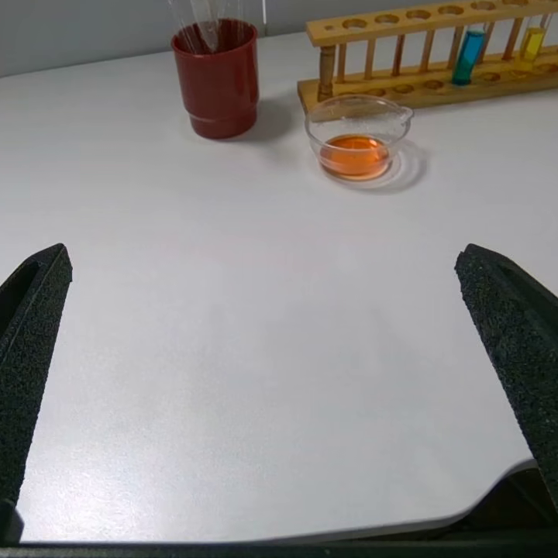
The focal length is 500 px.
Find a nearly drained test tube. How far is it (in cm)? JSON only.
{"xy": [471, 47], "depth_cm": 47.6}
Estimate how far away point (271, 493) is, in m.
0.269
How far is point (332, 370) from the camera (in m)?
0.316
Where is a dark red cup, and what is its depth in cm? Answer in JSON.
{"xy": [219, 82], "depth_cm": 45.7}
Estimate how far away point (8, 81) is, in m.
0.645
